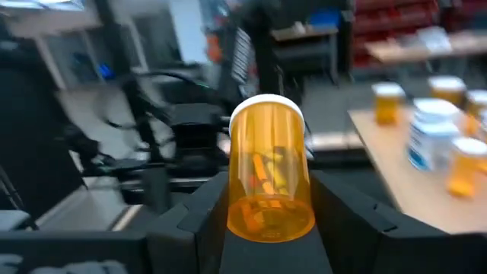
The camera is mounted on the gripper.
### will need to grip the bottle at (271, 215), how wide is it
3.4 centimeters

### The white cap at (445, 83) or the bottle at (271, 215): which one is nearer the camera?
the bottle

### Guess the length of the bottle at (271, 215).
6.9 centimeters

